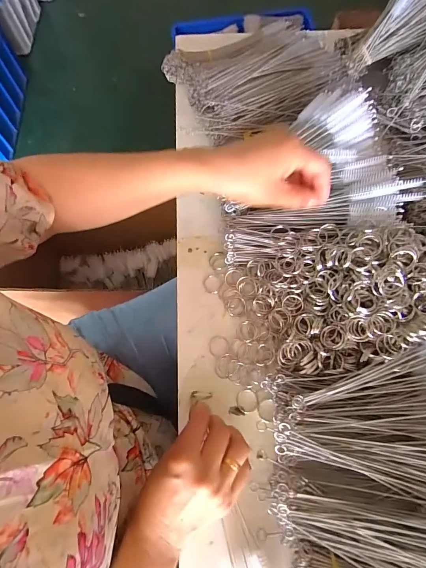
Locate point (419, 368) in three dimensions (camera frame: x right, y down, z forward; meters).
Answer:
(0.207, 0.084, 0.305)

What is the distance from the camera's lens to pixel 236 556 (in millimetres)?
291

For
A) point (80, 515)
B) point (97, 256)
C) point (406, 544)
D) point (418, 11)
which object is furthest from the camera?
point (97, 256)

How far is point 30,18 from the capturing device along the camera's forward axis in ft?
5.317

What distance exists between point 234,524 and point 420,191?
40.8 centimetres

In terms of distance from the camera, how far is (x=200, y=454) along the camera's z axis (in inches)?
10.69

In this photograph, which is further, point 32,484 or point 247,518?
point 247,518

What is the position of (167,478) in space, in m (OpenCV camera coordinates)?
(-0.039, 0.167, 0.260)

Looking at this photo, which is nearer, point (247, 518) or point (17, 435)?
point (17, 435)

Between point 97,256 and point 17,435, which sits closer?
point 17,435

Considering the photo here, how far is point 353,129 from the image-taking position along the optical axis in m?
0.378

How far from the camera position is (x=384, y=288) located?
12.68 inches

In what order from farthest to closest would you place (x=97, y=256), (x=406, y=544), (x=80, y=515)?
1. (x=97, y=256)
2. (x=406, y=544)
3. (x=80, y=515)

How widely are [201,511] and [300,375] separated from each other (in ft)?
0.513

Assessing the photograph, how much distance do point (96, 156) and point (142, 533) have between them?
0.351m

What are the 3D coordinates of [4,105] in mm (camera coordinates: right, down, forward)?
(-917, -785, 1337)

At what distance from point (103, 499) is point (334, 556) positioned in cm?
21.1

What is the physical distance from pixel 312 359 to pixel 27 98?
6.316 feet

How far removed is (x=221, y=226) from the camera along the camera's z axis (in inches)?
16.48

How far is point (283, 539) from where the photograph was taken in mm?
299

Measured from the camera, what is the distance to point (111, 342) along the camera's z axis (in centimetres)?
43.3

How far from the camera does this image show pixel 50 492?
18.9cm

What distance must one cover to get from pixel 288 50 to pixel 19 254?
48.3 centimetres
